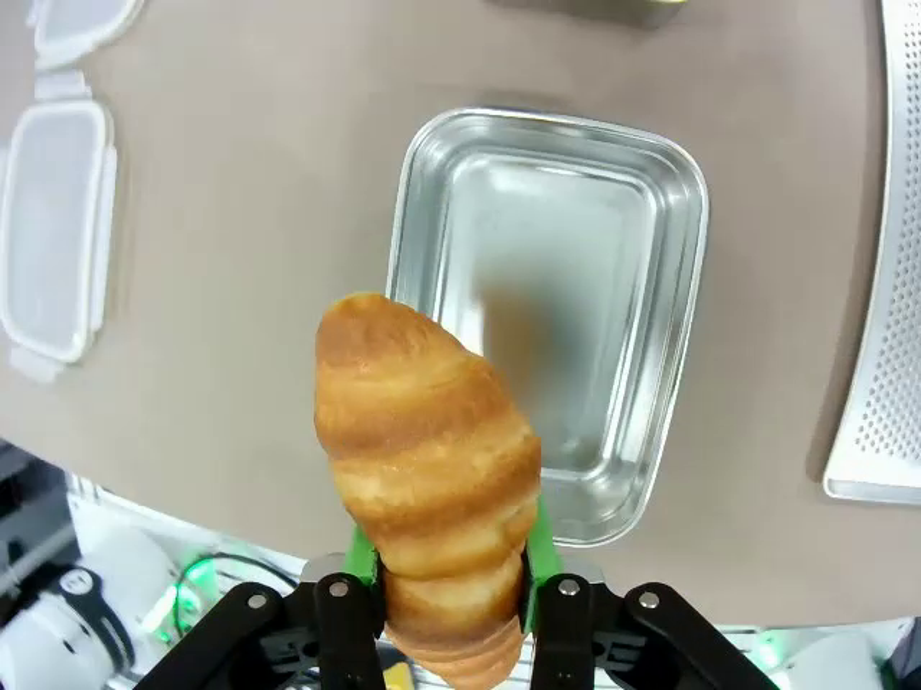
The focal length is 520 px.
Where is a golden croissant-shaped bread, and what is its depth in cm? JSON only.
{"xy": [426, 439], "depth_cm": 10.6}
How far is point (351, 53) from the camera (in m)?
0.245
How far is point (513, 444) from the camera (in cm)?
11.5
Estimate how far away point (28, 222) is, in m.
0.303
